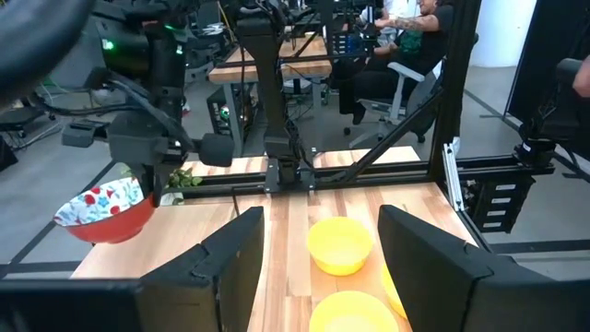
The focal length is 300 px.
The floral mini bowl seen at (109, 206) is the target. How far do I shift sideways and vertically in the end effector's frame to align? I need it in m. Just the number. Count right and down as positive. -0.279, 0.138
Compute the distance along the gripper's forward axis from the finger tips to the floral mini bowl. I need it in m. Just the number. 0.281
